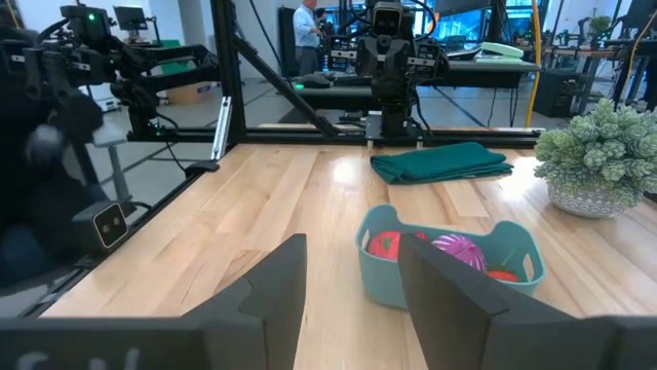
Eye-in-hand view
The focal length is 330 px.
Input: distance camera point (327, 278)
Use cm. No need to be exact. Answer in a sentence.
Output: Judging by eye, point (327, 278) is 34 cm from the camera.
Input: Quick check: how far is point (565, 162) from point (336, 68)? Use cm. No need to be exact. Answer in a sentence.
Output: From point (565, 162) to point (336, 68) it is 37 cm.
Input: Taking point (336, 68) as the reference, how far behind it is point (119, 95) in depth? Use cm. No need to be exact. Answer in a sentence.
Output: From the camera, point (119, 95) is more distant than point (336, 68) by 19 cm.
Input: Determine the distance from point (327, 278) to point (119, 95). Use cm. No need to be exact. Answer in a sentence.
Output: Measured point to point, point (327, 278) and point (119, 95) are 71 cm apart.
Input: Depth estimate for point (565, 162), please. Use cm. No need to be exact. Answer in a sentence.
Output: Judging by eye, point (565, 162) is 42 cm from the camera.
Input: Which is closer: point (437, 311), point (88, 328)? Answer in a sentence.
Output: Of the two, point (437, 311) and point (88, 328), the one nearest the camera is point (88, 328).
